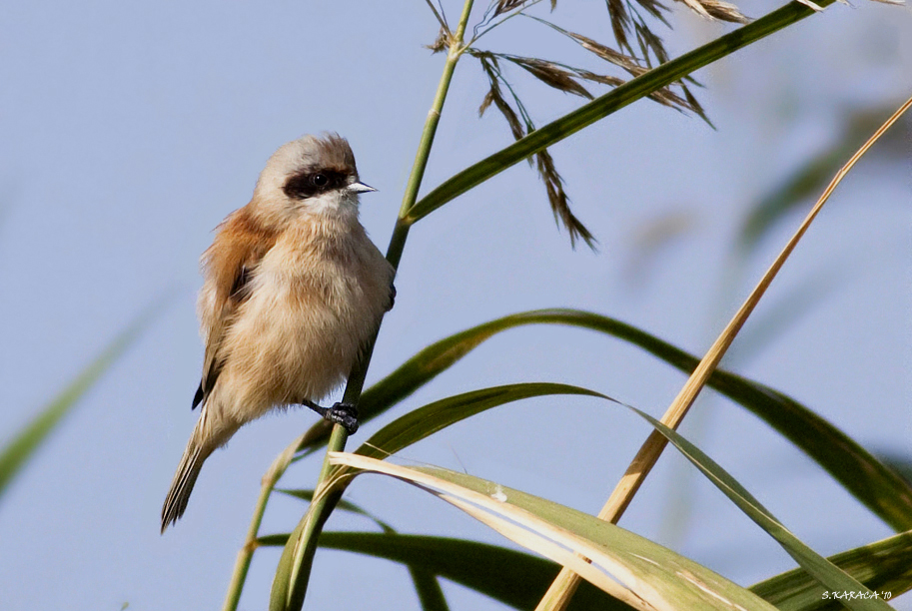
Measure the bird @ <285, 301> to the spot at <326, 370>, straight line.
1.9 cm
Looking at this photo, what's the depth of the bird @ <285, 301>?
31.2 cm
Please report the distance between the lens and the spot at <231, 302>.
32.5 cm
